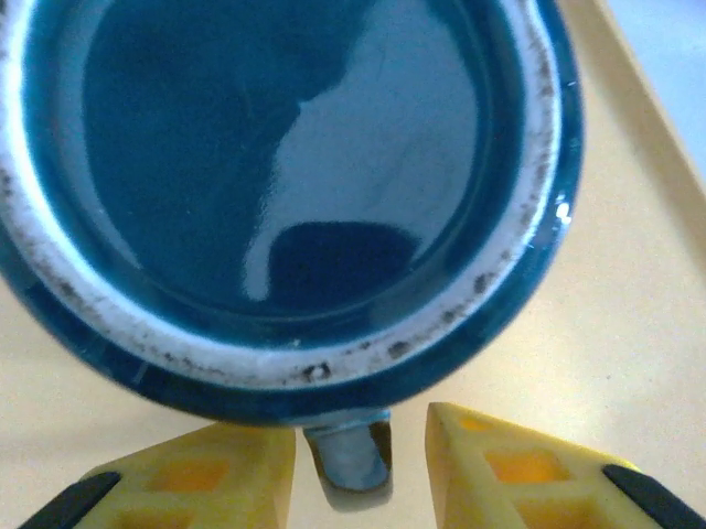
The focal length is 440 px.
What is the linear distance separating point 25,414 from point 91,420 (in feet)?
0.061

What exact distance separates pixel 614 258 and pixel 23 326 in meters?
0.188

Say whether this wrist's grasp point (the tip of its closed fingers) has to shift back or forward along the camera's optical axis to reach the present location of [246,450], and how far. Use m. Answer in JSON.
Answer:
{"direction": "back", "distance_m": 0.023}

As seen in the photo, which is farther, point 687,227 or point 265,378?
point 687,227

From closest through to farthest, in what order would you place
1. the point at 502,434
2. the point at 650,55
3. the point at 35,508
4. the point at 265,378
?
the point at 265,378 < the point at 502,434 < the point at 35,508 < the point at 650,55

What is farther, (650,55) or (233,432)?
(650,55)

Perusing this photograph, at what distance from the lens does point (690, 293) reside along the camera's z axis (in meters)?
0.144

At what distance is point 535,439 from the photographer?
7.2 cm

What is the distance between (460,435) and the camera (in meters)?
0.074

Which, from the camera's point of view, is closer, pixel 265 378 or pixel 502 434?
pixel 265 378

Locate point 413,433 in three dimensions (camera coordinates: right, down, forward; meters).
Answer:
(0.019, 0.054, 0.137)

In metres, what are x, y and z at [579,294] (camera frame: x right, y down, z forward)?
(0.075, 0.010, 0.142)

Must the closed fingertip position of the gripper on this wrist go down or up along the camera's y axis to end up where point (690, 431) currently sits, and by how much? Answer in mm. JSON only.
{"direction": "down", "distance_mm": 21}

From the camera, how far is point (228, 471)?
6.6cm

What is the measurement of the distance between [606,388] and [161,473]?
5.37 inches

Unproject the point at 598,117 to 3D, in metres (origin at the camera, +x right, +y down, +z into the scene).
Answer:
(0.082, -0.049, 0.144)

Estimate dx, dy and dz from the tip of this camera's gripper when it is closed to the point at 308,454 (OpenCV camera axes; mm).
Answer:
(-16, 24, 41)

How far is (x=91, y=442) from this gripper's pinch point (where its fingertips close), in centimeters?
9.0

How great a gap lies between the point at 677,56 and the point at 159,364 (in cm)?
18.9

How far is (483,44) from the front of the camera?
0.200 feet

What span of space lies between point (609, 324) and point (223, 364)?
0.450ft

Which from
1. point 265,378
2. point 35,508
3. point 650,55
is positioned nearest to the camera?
point 265,378

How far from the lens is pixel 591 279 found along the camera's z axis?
0.468 ft

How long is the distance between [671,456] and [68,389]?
0.634ft

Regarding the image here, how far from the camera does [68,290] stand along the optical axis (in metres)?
0.047

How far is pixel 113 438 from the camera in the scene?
0.130 meters

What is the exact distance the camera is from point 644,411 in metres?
0.142
